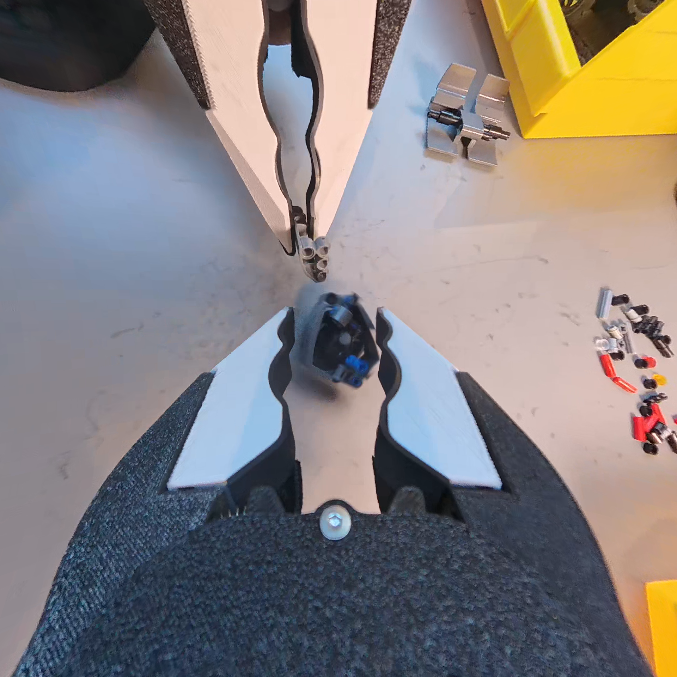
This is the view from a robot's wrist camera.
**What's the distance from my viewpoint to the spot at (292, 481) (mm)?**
~154mm

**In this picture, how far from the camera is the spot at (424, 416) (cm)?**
~7.7cm

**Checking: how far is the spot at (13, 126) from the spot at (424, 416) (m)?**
~0.259m

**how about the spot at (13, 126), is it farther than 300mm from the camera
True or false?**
false

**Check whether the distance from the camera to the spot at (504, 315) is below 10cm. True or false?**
false

